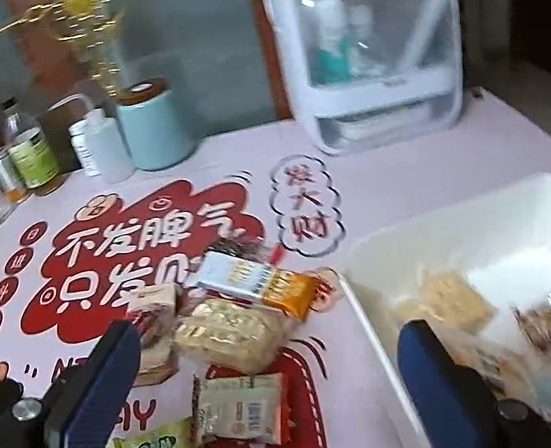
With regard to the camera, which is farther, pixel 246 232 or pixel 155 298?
pixel 246 232

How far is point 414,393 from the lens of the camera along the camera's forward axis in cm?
9.8

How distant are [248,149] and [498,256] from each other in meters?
0.421

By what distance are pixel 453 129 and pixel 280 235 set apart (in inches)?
13.06

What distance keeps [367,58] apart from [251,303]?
1.180 ft

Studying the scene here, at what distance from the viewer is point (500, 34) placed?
2580 millimetres

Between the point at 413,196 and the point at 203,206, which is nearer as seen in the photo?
the point at 413,196

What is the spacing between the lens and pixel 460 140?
21.92 inches

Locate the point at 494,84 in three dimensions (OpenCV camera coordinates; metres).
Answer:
(1.455, -0.918, 2.351)

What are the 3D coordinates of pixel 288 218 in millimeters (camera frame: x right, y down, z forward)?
(16, -7, 495)

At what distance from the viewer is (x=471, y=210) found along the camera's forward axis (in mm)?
325

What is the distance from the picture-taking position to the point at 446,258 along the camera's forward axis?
0.348 meters

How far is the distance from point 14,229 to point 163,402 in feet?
1.583

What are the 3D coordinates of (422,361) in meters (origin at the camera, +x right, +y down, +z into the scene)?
(0.037, 0.035, 0.095)

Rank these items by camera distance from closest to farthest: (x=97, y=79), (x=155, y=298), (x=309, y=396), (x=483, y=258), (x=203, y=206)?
(x=309, y=396) < (x=483, y=258) < (x=155, y=298) < (x=203, y=206) < (x=97, y=79)

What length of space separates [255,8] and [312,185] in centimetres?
33.5

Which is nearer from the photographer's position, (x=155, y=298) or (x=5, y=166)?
(x=155, y=298)

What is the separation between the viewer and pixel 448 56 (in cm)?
51.9

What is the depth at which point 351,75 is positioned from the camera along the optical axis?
53.3cm

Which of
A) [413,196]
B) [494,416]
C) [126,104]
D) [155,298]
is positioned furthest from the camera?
[126,104]

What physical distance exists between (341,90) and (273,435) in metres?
0.409

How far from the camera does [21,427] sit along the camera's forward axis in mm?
64

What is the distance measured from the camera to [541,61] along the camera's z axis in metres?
2.402
